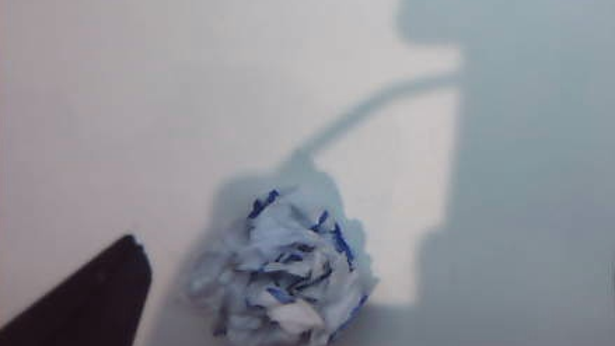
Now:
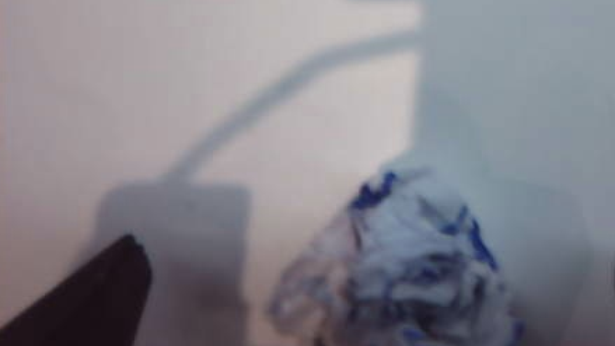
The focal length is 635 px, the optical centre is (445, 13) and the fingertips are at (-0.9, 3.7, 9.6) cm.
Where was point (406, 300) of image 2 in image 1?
[276, 272]
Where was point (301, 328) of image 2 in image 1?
[210, 301]
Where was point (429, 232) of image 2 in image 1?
[296, 229]
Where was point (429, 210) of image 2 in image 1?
[297, 214]
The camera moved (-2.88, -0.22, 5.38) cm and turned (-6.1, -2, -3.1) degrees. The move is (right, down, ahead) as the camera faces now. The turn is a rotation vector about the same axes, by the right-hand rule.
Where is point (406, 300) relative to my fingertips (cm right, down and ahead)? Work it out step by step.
Match in image 1: (276, 272)
Lens distortion: small
Corrected for the turn = (276, 272) rotated by (6.1, 2, 3.1) degrees = (294, 186)
Parallax in y = 186 - 300 = -114 px
Pixels from centre = 186 - 13 = 173 px
Depth = (focal length · move down - pixels from centre · move ahead) / parallax = (635 · (-0.22) - 173 · 5.38) / (-114) = (-139.7 - 930.74) / (-114) = -1070.44 / (-114) = 9.4 cm
Right of the camera = (x - centre x) · depth / focal length = (406 - 445) · 9.4 / 635 = -0.6 cm
Down from the camera = (y - centre y) · depth / focal length = (300 - 13) · 9.4 / 635 = 4.2 cm
Offset = (right, down, depth) - fingertips = (-0.6, 4.2, 9.4) - (-0.9, 3.7, 9.6) = (0.3, 0.5, -0.2) cm
Is that point where the fingertips would close? yes
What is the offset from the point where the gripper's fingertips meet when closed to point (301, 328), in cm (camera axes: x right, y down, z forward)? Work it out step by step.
Match in image 1: (210, 301)
Lens distortion: small
Corrected for the turn = (210, 301) rotated by (6.1, 2, 3.1) degrees = (231, 208)
Parallax in y = 208 - 328 = -120 px
Pixels from centre = 208 - 13 = 195 px
Depth = (focal length · move down - pixels from centre · move ahead) / parallax = (635 · (-0.22) - 195 · 5.38) / (-120) = (-139.7 - 1049.1) / (-120) = -1188.8 / (-120) = 9.9 cm
Right of the camera = (x - centre x) · depth / focal length = (301 - 445) · 9.9 / 635 = -2.2 cm
Down from the camera = (y - centre y) · depth / focal length = (328 - 13) · 9.9 / 635 = 4.9 cm
Offset = (right, down, depth) - fingertips = (-2.2, 4.9, 9.9) - (-0.9, 3.7, 9.6) = (-1.3, 1.2, 0.3) cm
Is that point where the fingertips would close? maybe
